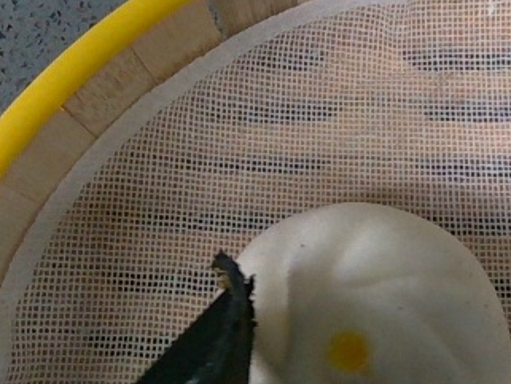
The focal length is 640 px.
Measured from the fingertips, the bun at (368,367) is 11 millimetres away.
